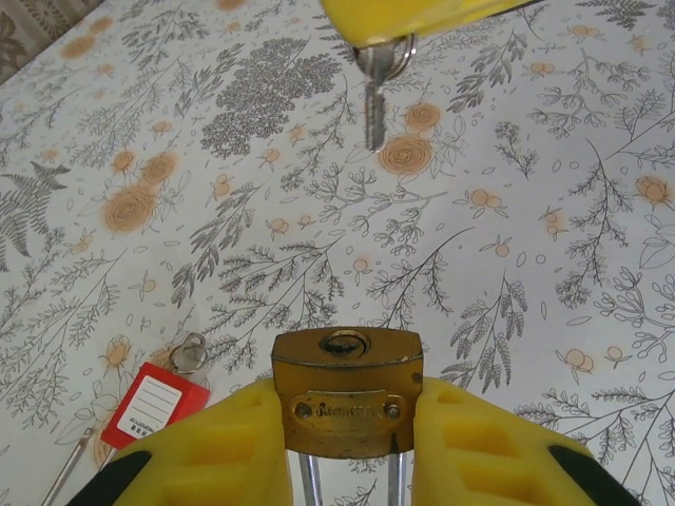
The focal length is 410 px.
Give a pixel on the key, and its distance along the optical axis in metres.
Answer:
(373,105), 0.092 metres

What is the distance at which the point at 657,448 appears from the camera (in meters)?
0.195

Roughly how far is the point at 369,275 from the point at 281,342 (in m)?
0.176

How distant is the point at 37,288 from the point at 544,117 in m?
0.397

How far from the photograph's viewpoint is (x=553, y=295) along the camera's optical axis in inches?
9.37

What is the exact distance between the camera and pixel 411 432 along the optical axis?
0.268 ft

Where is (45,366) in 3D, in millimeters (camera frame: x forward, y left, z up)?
(268, 195, -74)

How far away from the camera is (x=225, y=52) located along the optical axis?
1.337ft

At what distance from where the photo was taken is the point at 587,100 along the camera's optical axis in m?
0.305

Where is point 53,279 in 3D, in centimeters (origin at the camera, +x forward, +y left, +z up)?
(30.2, 21.4, -1.9)

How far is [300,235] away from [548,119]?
0.202 meters

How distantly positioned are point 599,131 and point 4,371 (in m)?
0.441

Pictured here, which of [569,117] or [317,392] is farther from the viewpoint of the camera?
[569,117]

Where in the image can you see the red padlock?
[155, 405]

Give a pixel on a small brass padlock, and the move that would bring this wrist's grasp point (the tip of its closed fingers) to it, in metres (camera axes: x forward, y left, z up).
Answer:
[347, 386], offset (-0.012, 0.001, 0.008)

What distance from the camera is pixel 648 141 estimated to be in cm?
27.9

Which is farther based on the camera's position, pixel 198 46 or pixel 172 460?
pixel 198 46

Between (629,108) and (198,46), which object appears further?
(198,46)

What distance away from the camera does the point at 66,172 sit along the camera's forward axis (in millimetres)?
357

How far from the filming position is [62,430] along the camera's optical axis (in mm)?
245
